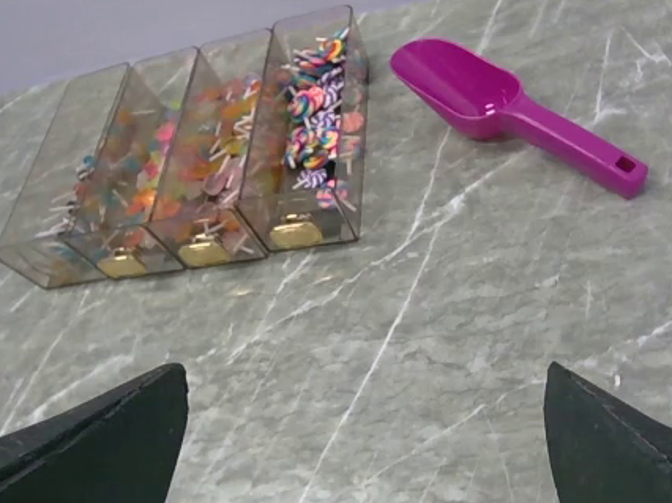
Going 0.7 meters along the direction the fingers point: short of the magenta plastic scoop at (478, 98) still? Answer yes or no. No.
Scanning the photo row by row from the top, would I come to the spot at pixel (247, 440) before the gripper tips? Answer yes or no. No.
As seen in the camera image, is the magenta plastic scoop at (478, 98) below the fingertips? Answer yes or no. No.
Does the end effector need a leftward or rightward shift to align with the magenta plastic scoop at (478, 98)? Right for the magenta plastic scoop at (478, 98).
